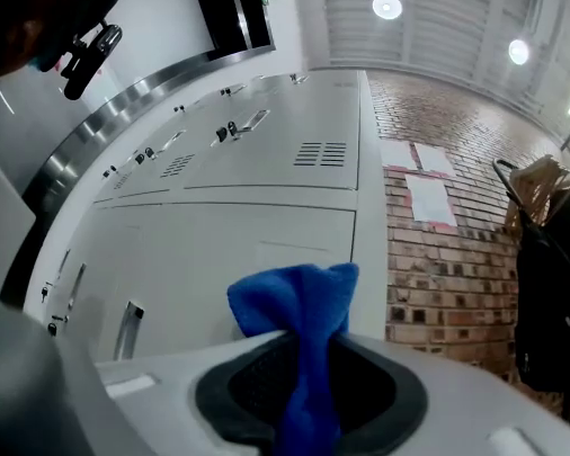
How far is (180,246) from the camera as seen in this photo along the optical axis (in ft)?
0.643

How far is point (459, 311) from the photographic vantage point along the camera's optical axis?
1.150 feet

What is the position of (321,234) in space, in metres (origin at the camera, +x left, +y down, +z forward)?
(-0.034, 0.006, 0.156)

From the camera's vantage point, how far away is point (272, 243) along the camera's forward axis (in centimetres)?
16.4

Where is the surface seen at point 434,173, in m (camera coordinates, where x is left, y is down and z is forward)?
(-0.797, -0.323, 0.704)

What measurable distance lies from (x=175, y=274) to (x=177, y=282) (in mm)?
11

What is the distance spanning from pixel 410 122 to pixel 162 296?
68.23 inches

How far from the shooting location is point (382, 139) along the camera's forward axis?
3.144 feet

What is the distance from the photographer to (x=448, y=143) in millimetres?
836

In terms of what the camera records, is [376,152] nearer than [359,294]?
No

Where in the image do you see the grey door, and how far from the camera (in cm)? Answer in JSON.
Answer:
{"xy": [234, 255], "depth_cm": 16.8}

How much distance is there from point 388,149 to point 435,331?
3.272ft

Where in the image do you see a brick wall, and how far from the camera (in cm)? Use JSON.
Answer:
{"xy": [457, 265], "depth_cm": 43.5}

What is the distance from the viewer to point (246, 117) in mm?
394

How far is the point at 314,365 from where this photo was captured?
0.086m

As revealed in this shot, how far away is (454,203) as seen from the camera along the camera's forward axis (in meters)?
0.579

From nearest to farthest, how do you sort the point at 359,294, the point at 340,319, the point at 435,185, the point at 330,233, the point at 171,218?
the point at 340,319
the point at 359,294
the point at 330,233
the point at 171,218
the point at 435,185

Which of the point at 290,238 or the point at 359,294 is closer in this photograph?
the point at 359,294

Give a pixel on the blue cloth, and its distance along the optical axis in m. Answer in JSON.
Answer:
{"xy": [302, 343], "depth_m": 0.091}

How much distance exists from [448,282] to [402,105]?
5.861ft
